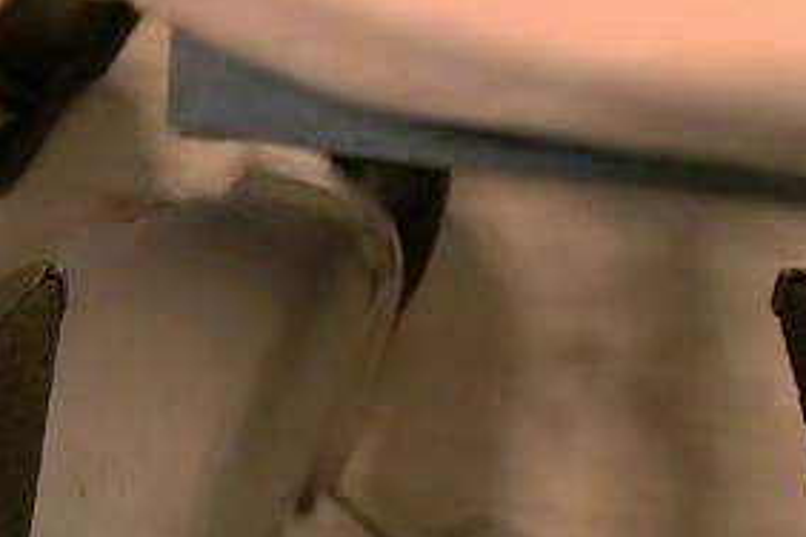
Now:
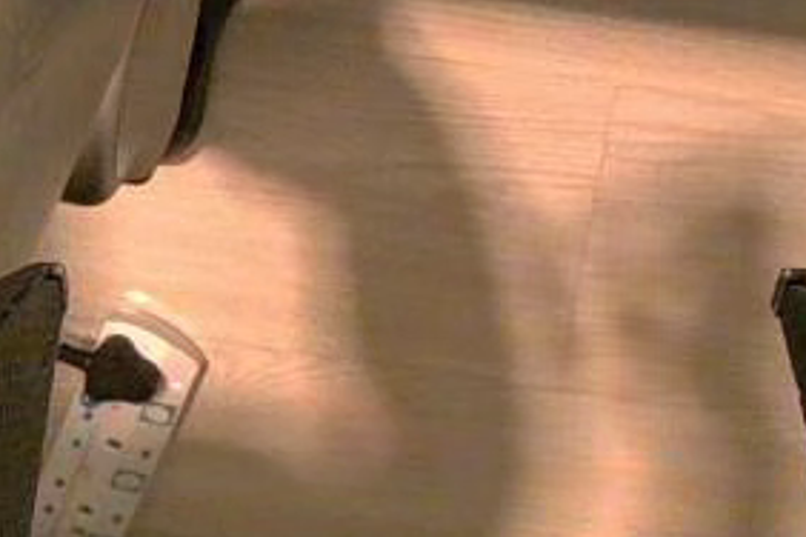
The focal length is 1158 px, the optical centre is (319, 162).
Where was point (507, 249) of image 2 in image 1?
out of view
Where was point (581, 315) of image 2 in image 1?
out of view
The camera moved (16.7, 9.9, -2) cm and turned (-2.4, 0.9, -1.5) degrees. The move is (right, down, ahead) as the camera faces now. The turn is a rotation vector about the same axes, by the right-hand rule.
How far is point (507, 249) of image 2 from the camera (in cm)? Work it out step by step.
In image 1: out of view, so can't triangulate
Depth ~ 63.6 cm
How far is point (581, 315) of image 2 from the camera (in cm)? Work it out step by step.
In image 1: out of view, so can't triangulate
Depth ~ 63.6 cm
